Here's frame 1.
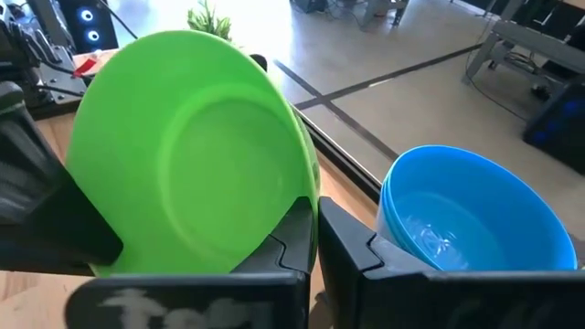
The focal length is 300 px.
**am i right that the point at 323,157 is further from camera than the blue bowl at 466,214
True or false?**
true

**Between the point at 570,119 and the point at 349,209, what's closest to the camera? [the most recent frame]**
the point at 349,209

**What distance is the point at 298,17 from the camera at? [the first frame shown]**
125.1 inches

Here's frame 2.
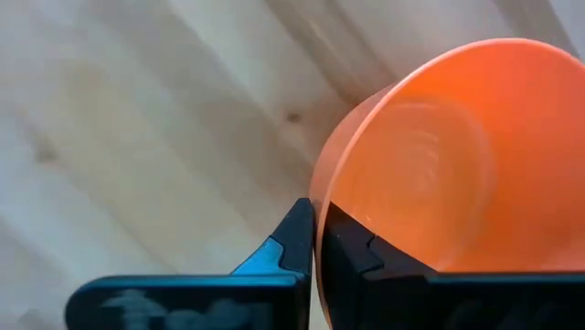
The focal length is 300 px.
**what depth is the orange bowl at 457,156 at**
5.6 inches

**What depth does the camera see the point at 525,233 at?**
5.4 inches

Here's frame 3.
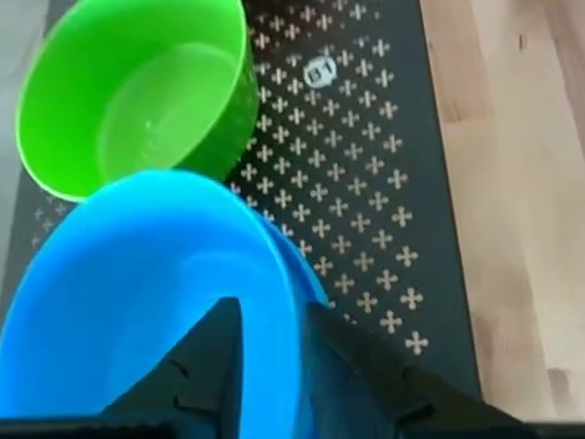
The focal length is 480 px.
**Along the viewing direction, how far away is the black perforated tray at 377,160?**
8.0 inches

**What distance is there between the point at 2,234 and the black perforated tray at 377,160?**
72.0 inches

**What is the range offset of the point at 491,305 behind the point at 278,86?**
3.3 inches

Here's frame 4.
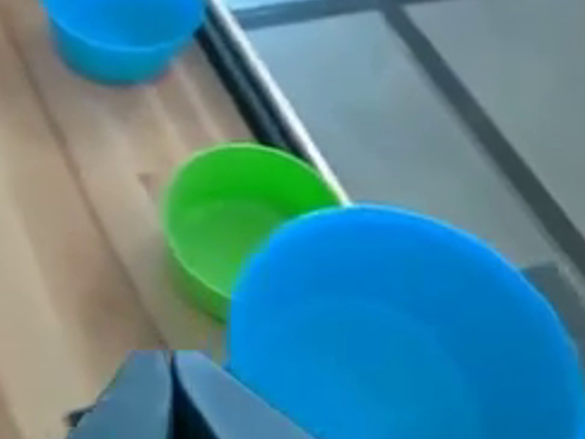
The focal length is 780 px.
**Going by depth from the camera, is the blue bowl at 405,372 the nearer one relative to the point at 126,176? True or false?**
true

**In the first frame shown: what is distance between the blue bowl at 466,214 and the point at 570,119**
94.0 inches

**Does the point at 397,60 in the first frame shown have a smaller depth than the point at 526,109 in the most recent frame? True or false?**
false

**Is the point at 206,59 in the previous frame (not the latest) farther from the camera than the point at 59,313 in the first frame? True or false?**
false

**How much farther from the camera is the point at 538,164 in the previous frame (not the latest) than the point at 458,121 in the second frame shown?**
7.8 inches

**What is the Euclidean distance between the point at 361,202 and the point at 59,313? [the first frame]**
15.2 inches

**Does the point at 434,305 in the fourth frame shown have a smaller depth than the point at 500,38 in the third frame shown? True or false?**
true

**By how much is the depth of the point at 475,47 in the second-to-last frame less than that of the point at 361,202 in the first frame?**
3.1 inches

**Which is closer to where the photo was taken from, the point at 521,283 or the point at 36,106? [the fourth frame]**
the point at 521,283

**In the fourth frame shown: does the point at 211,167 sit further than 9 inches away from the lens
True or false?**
true

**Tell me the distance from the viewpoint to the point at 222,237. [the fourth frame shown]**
20.4 inches

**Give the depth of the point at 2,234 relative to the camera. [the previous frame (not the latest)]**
65.0 inches

